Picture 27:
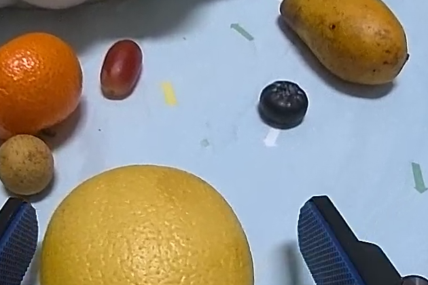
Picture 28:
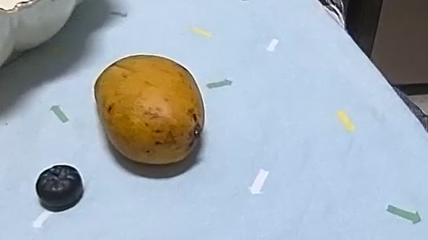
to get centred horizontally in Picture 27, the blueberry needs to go left.
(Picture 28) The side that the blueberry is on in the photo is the left.
